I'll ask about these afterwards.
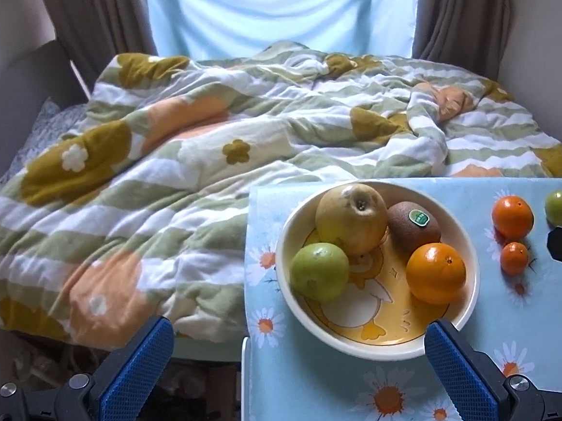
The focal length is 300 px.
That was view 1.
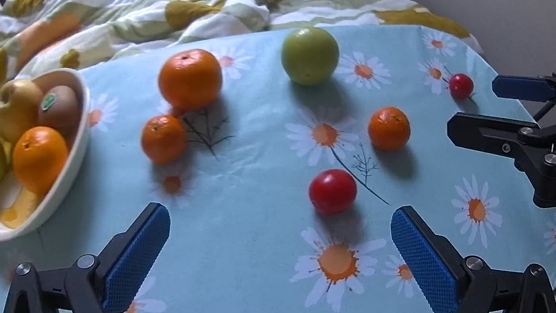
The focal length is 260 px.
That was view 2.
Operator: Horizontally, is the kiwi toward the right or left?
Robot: Left.
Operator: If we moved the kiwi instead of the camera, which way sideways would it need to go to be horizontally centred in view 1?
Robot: Left.
